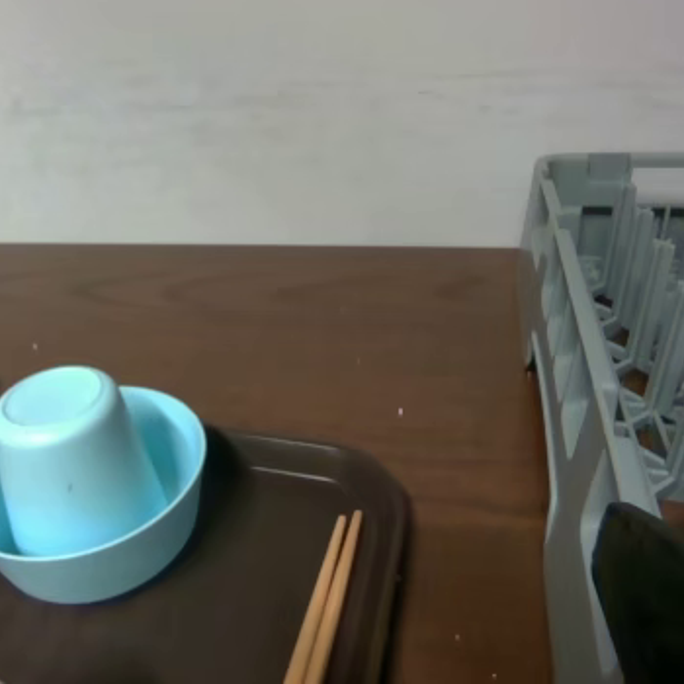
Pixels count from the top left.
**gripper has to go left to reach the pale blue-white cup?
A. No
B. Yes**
B. Yes

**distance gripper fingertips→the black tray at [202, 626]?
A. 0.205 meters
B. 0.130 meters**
A. 0.205 meters

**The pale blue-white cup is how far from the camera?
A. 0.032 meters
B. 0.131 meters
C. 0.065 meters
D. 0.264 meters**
D. 0.264 meters

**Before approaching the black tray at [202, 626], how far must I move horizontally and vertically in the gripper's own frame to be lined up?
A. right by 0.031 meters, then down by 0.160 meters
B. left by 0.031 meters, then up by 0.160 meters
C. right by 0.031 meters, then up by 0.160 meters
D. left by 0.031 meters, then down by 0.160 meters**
D. left by 0.031 meters, then down by 0.160 meters

